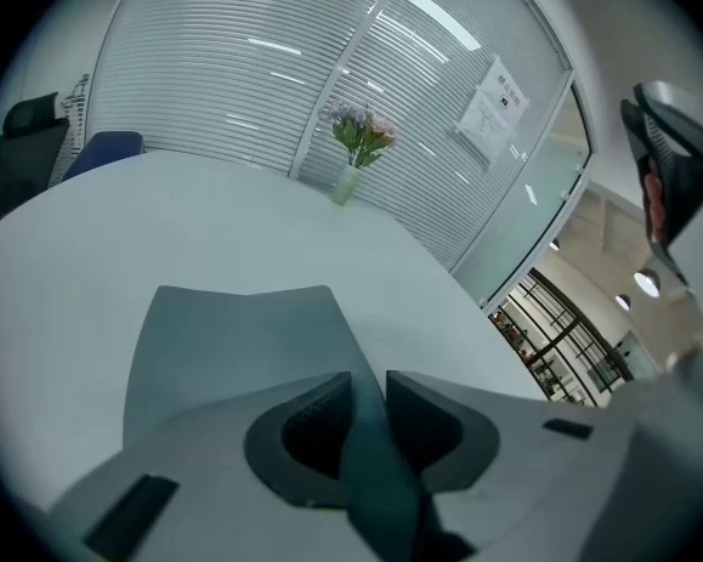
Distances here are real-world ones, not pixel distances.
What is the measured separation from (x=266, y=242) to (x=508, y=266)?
6.137 feet

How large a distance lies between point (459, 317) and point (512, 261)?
162.9 centimetres

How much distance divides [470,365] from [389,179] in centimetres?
75.1

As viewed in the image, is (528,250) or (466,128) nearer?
(466,128)

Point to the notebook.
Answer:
(237, 334)

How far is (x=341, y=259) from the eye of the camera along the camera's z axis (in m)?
0.282

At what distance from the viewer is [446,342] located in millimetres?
216

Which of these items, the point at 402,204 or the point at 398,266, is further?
the point at 402,204

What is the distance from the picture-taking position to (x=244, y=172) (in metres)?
0.481

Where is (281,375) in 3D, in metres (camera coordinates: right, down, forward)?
(-0.049, 0.064, 0.113)

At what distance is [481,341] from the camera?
9.91 inches

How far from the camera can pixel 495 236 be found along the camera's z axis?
104.9cm

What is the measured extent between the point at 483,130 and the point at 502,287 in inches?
58.10

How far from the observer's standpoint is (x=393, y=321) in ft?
0.693

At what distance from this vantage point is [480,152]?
65.4 centimetres

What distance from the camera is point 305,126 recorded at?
1.726ft

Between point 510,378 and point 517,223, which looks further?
point 517,223

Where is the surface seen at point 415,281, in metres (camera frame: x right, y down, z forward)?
(0.121, 0.000, 0.329)
